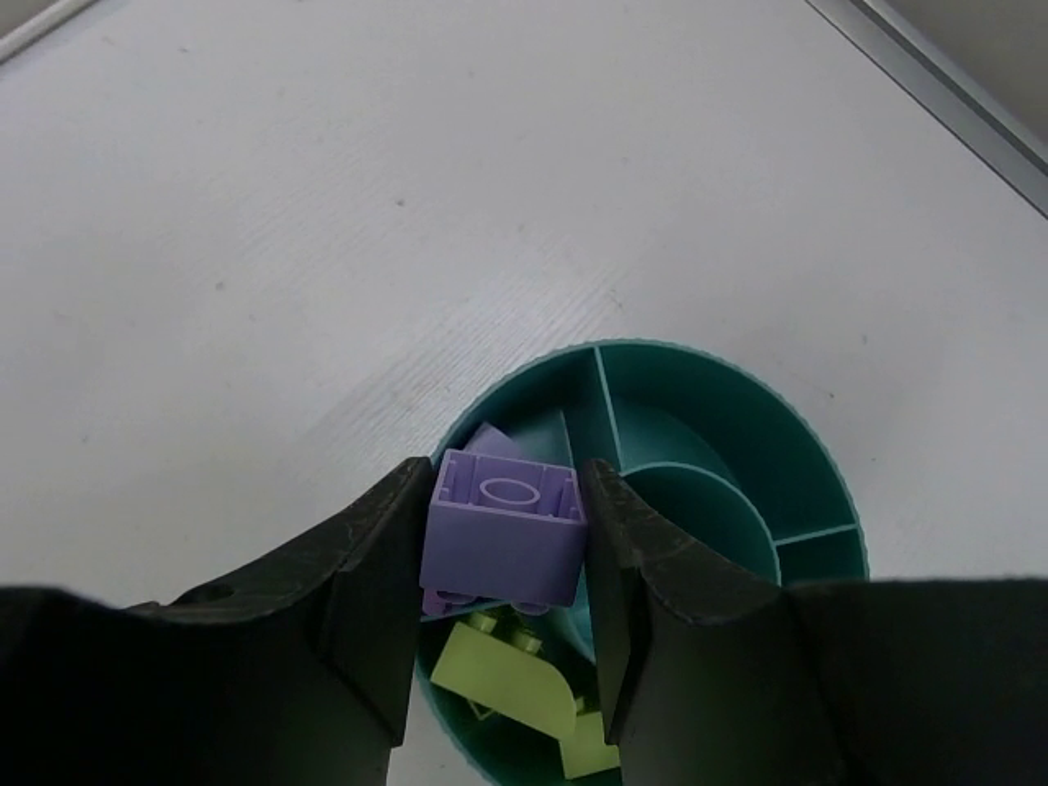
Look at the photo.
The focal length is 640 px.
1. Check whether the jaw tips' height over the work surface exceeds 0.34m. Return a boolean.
False.
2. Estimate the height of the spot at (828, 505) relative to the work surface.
0.087m.
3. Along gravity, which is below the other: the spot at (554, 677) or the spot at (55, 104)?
The spot at (55, 104).
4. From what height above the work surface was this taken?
0.291m.
